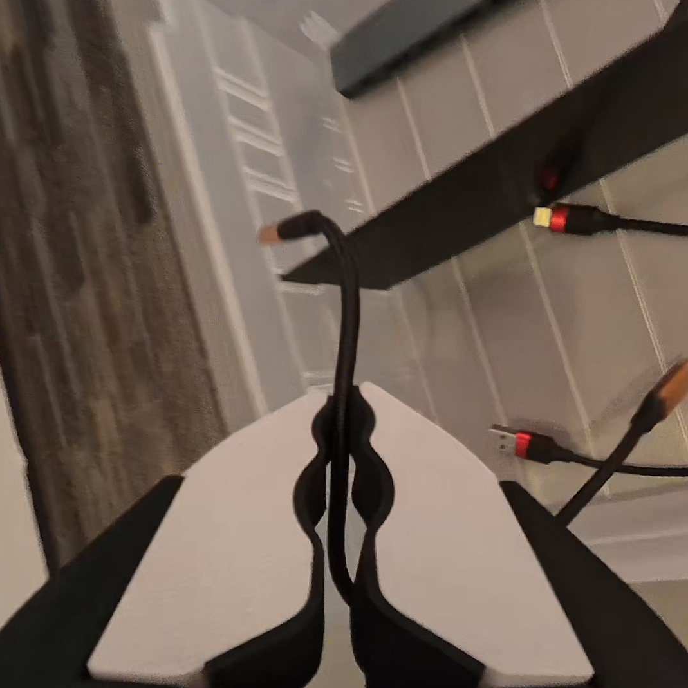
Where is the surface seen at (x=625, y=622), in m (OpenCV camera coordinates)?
(0.038, 0.038, 0.064)

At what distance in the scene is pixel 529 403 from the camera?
23.7cm

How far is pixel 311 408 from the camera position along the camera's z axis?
0.376 feet

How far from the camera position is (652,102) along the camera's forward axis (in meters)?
0.177

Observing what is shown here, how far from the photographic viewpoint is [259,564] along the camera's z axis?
7.3 centimetres

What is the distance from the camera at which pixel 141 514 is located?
83 mm

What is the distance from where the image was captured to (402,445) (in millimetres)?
102

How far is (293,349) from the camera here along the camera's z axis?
0.222 meters

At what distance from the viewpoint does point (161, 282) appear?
1645mm

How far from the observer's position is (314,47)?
0.300 metres
